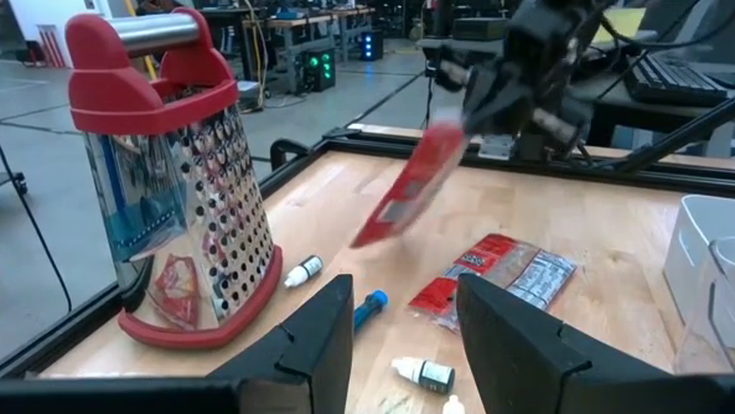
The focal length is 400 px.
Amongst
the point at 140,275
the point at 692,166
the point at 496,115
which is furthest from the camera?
the point at 692,166

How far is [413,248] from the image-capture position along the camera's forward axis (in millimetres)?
477

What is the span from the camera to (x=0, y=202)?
2475 mm

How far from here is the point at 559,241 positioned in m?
0.486

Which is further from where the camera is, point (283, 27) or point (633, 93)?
point (283, 27)

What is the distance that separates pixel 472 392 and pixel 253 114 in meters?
4.354

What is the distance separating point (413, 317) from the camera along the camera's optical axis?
14.74 inches

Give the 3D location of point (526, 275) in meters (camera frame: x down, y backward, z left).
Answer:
(0.070, -0.404, -0.160)

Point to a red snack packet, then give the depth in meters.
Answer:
(409,187), 0.380 meters

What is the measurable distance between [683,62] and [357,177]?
3.069ft

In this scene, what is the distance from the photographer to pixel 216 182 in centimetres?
31.0

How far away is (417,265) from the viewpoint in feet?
1.465

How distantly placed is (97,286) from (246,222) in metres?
1.807

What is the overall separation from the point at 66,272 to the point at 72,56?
6.760ft

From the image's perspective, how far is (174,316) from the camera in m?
0.327

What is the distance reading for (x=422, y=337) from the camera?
35.2cm

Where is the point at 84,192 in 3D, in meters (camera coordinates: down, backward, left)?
(-0.094, -2.623, 1.867)

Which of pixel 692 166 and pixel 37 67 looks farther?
pixel 37 67
